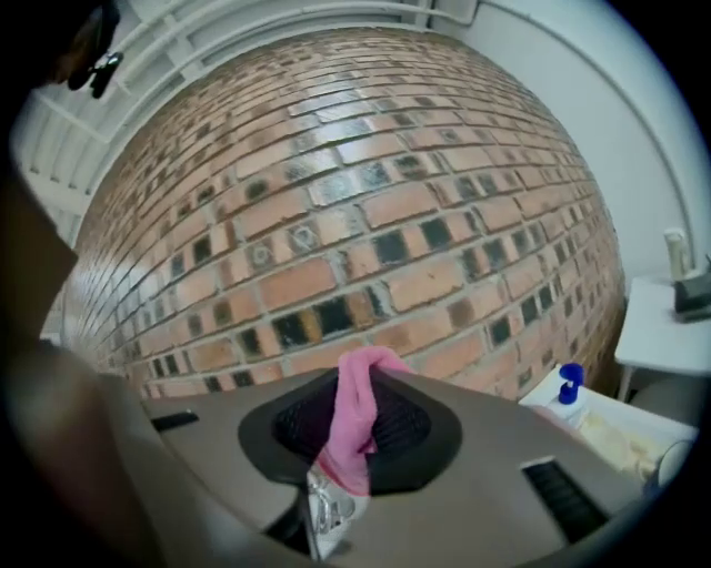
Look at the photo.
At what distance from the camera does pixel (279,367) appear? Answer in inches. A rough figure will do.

9 inches

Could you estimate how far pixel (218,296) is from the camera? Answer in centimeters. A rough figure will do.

23 centimeters

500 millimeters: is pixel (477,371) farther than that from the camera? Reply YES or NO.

NO

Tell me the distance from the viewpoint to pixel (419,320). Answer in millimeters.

225 millimeters

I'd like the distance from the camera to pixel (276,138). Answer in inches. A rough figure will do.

10 inches

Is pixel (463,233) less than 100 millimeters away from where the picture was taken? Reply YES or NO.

NO

